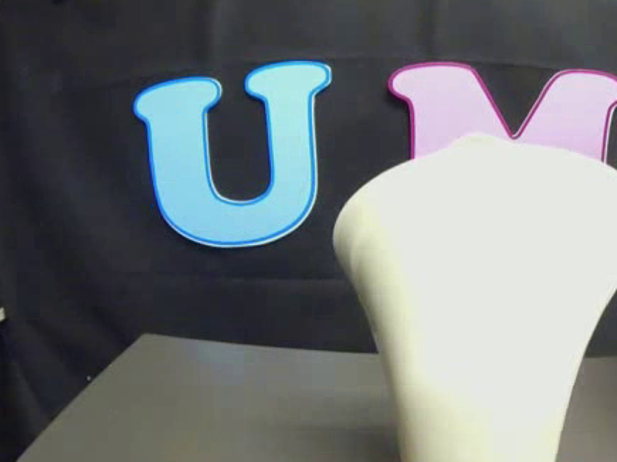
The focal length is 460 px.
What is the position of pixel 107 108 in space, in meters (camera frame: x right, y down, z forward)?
(-0.380, -0.249, 0.752)

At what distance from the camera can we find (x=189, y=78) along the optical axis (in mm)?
714

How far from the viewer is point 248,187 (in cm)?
74.6

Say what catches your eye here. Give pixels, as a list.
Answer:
- black cloth wall (44,218)
- white garment steamer (485,318)

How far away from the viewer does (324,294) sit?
772 millimetres

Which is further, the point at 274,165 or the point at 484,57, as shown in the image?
the point at 274,165

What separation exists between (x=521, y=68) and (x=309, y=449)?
0.647 meters

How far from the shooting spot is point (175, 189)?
76.8 cm

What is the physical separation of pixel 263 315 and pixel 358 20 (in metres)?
0.569

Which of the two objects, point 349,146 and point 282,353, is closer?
point 282,353

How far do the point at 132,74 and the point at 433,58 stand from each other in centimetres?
50.2

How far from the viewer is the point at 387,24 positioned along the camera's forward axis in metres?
0.639

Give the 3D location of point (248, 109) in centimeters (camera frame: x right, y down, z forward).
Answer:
(-10.5, -21.5, 71.1)

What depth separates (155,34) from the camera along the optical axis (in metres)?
0.702

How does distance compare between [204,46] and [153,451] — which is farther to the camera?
[204,46]

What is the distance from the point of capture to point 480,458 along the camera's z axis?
9.1 cm

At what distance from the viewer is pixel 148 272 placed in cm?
82.1

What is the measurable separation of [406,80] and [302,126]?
174mm
